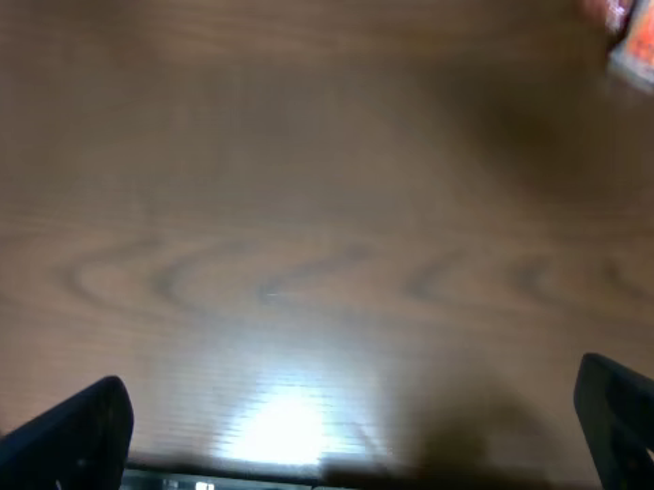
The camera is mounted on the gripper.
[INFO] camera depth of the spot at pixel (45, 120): 0.440 m
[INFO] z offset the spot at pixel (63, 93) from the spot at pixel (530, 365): 0.059 m
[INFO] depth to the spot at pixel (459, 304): 0.390 m
